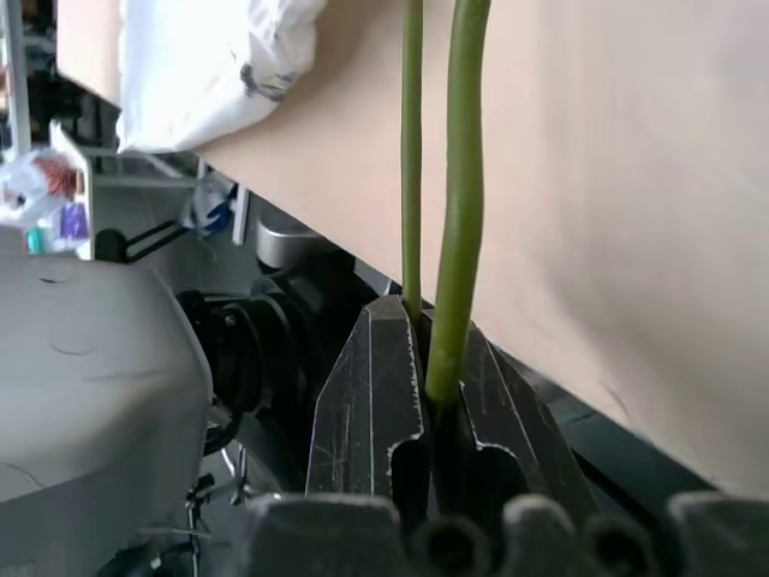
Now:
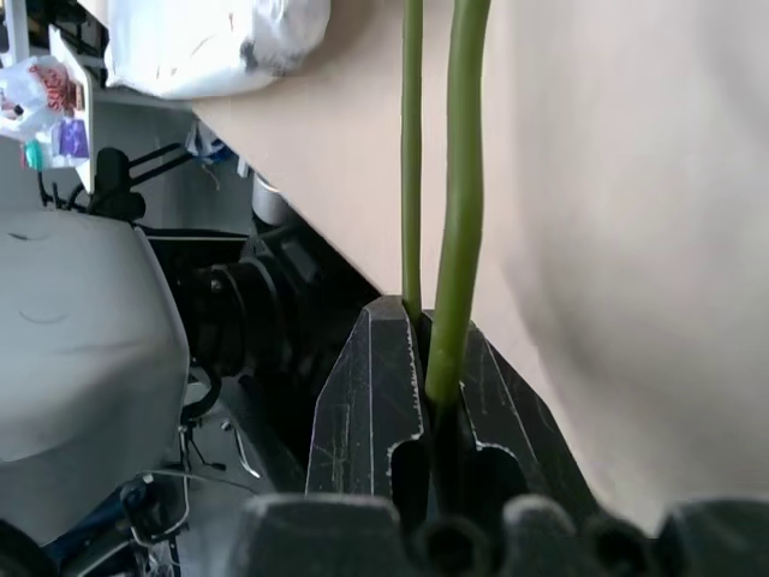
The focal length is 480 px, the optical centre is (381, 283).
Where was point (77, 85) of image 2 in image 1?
[77, 172]
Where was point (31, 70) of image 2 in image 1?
[34, 161]
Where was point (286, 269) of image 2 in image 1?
[296, 302]
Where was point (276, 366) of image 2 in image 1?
[293, 395]
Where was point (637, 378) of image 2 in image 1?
[631, 300]
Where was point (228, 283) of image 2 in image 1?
[242, 316]
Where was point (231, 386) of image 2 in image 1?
[249, 423]
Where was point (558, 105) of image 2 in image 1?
[531, 86]
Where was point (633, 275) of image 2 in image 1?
[614, 212]
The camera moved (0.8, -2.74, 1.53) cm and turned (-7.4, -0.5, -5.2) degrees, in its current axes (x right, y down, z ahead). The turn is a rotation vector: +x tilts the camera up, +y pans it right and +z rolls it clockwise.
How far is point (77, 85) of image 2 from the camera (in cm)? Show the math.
In image 1: (77, 172)
Lens distortion: small
Corrected for the turn = (77, 172) rotated by (7.4, 0.5, 5.2) degrees = (84, 77)
Shift in y = 77 - 85 = -8 px, too small to triangulate
Depth by eye: about 115.8 cm
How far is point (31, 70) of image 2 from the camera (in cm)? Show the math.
In image 1: (34, 161)
Lens distortion: small
Corrected for the turn = (34, 161) rotated by (7.4, 0.5, 5.2) degrees = (40, 61)
Shift in x = 40 - 31 = 9 px, too small to triangulate
Depth by eye: about 115.8 cm
